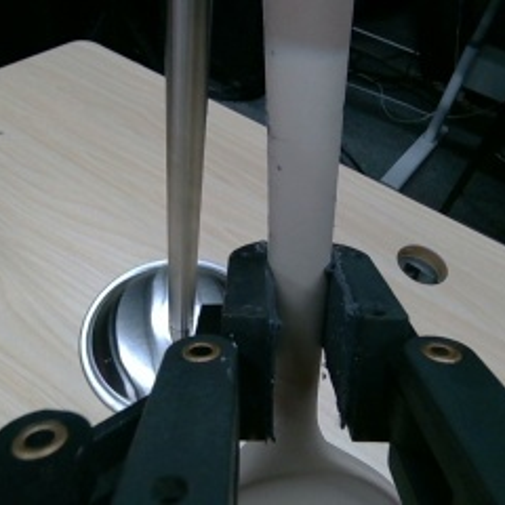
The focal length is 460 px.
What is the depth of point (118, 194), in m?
0.449
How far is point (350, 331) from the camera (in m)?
0.077
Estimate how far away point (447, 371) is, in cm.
6.7
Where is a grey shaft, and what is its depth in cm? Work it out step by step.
Pixel: (184, 110)
Opposite edges: (166, 169), (202, 170)
Apparent size = √((202 − 166)² + (170 − 169)²) = 36 px
Actual size ≈ 1.8 cm
Distance = focal length × actual size ÷ apparent size = 460 × 1.8 ÷ 36 = 23.0 cm
